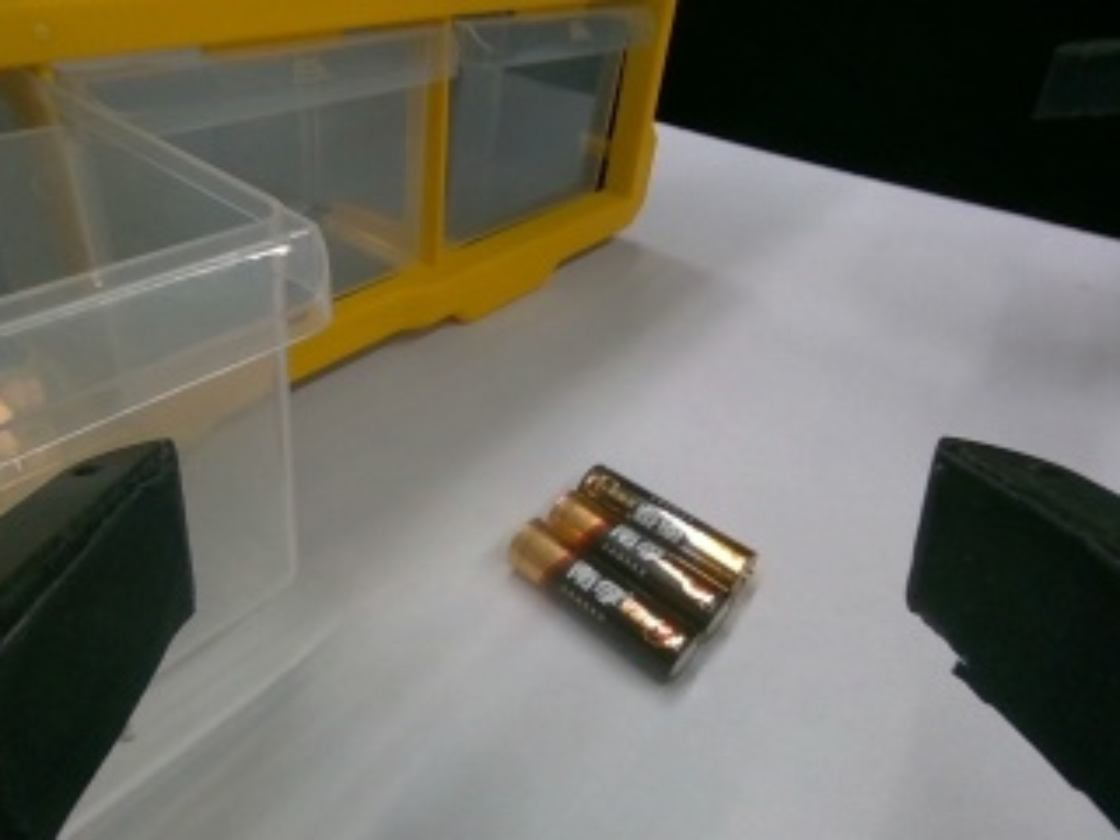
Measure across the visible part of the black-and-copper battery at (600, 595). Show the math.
True size ≈ 5.1 cm
Endpoints: (518, 533), (688, 662)
Apparent size = sqrt((688 - 518)^2 + (662 - 533)^2) = 213 px
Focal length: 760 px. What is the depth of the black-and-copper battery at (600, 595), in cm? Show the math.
Depth = focal length * true size / apparent size = 760 * 5.1 / 213 = 18.2 cm
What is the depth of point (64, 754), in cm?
6.6
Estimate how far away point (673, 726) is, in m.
0.164
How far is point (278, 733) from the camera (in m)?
0.156
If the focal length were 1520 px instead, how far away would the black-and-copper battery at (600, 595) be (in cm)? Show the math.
Depth = focal length * true size / apparent size = 1520 * 5.1 / 213 = 36.4 cm
